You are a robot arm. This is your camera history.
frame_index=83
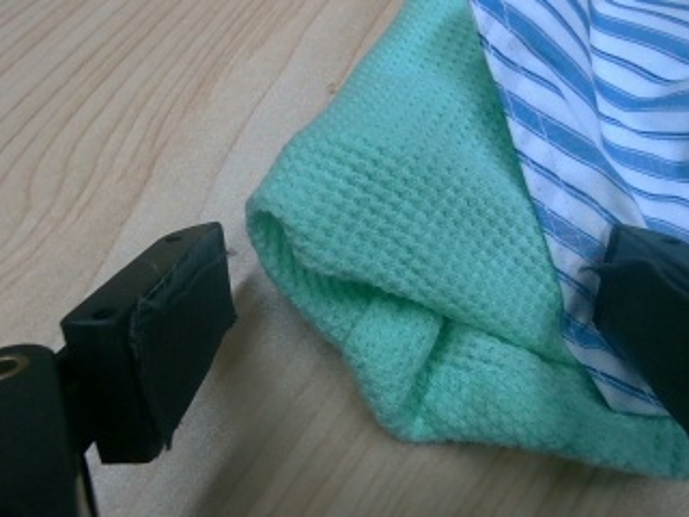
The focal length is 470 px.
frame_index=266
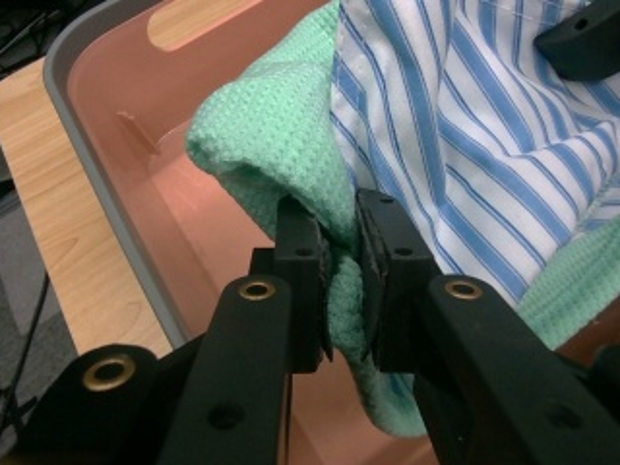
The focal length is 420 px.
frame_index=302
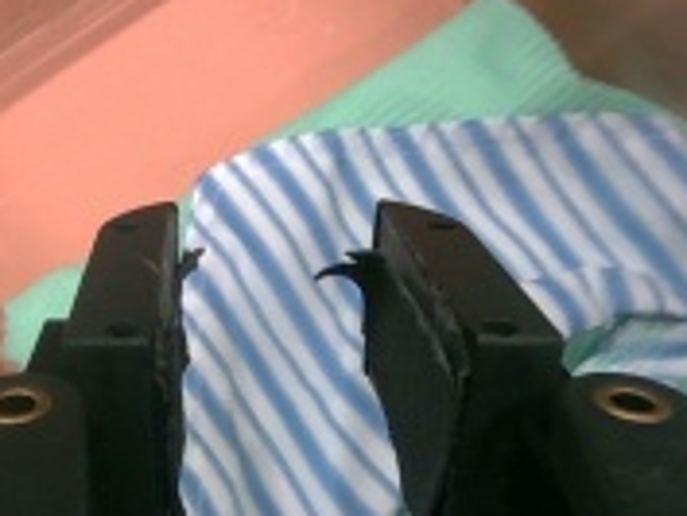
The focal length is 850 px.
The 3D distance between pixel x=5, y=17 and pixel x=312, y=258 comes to 14.5 centimeters.
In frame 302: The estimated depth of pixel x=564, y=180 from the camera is 20.5 centimeters.
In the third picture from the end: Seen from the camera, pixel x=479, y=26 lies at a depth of 8.0 centimeters.
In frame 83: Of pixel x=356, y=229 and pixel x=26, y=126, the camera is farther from pixel x=26, y=126.
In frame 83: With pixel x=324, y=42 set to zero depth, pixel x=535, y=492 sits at -4.3 centimeters.
